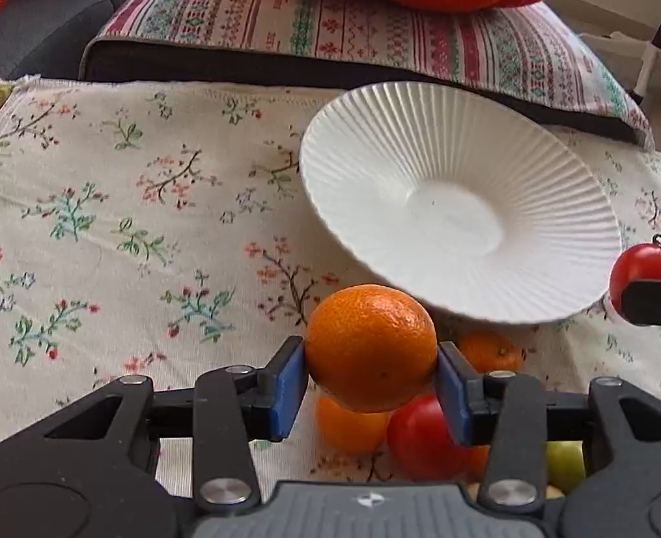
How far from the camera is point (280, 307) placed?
0.26 metres

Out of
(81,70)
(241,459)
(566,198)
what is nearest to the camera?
(241,459)

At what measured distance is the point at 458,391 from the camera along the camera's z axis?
113mm

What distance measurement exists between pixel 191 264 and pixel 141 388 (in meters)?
0.18

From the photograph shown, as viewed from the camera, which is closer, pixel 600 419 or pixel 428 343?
pixel 600 419

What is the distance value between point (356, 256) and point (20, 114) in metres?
0.27

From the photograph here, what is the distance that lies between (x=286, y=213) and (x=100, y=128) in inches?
5.91

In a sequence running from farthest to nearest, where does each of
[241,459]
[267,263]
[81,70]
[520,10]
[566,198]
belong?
[520,10], [81,70], [566,198], [267,263], [241,459]

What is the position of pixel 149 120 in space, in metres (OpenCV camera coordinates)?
(-0.132, -0.105, 0.322)

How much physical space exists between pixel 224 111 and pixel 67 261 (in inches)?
6.53

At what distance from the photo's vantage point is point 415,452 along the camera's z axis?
196 mm

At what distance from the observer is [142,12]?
1.184 feet

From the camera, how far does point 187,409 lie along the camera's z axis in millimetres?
96

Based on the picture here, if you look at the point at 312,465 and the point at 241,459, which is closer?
the point at 241,459

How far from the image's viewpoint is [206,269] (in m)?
0.27

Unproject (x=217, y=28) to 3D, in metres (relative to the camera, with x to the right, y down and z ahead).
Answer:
(-0.099, -0.199, 0.365)

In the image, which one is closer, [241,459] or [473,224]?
[241,459]

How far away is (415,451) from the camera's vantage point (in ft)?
0.64

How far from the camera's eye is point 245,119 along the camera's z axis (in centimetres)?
34.5

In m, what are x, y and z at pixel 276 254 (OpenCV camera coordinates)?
(-0.031, -0.008, 0.278)

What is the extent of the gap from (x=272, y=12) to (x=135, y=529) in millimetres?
415

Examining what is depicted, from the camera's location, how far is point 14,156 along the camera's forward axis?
27.1 cm

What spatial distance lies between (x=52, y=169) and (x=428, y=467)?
285 mm
